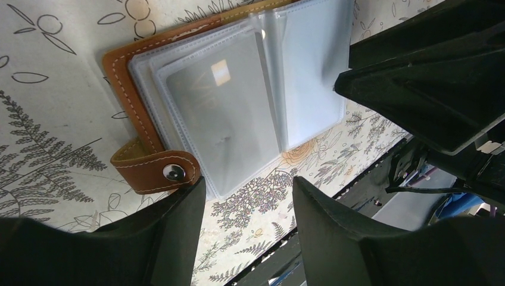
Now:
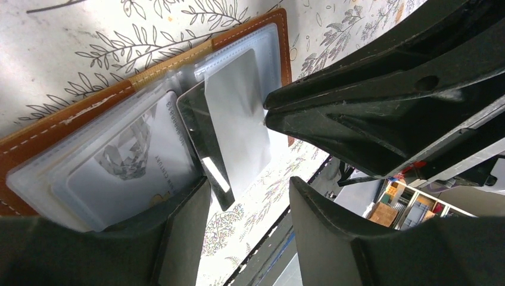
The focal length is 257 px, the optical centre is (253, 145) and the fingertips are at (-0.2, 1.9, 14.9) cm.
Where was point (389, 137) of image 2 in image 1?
[460, 106]
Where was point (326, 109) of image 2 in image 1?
[391, 72]
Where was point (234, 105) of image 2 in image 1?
[308, 59]
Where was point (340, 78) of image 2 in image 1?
[410, 35]
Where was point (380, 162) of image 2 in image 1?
[449, 138]
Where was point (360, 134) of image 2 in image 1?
[427, 102]
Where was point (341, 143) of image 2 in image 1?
[407, 112]
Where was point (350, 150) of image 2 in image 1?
[416, 121]
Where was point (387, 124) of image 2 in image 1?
[459, 93]
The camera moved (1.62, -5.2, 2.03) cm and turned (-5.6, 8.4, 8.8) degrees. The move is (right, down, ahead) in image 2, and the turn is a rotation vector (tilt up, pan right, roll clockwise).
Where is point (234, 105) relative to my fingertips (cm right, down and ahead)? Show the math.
Same point in image 1: (308, 59)
Lens distortion: small
With the camera's turn undone = (308, 59) rotated by (5.6, -8.4, -8.8) degrees = (255, 27)
Disparity in y = 27 - 105 = -78 px
Pixels from centre = 27 - 145 = -118 px
Depth = (focal length · move down - pixels from centre · move ahead) / disparity = (257 · (-5.2) - (-118) · 2.03) / (-78) = (-1336.4 - (-239.54)) / (-78) = -1096.86 / (-78) = 14.1 cm
Right of the camera = (x - centre x) · depth / focal length = (234 - 253) · 14.1 / 257 = -1.0 cm
Down from the camera = (y - centre y) · depth / focal length = (105 - 145) · 14.1 / 257 = -2.2 cm
Offset = (right, down, depth) - fingertips = (-1.0, -2.2, 14.1) - (-0.2, 1.9, 14.9) = (-0.8, -4.1, -0.8) cm
Between the fingers? no
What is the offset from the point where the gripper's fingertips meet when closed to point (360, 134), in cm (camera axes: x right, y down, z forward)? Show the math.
Same point in image 1: (427, 102)
Lens distortion: small
With the camera's turn undone = (427, 102) rotated by (5.6, -8.4, -8.8) degrees = (371, 58)
Disparity in y = 58 - 134 = -76 px
Pixels from centre = 58 - 145 = -87 px
Depth = (focal length · move down - pixels from centre · move ahead) / disparity = (257 · (-5.2) - (-87) · 2.03) / (-76) = (-1336.4 - (-176.61)) / (-76) = -1159.79 / (-76) = 15.3 cm
Right of the camera = (x - centre x) · depth / focal length = (360 - 253) · 15.3 / 257 = 6.4 cm
Down from the camera = (y - centre y) · depth / focal length = (134 - 145) · 15.3 / 257 = -0.7 cm
Offset = (right, down, depth) - fingertips = (6.4, -0.7, 15.3) - (-0.2, 1.9, 14.9) = (6.6, -2.6, 0.4) cm
Between the fingers? no
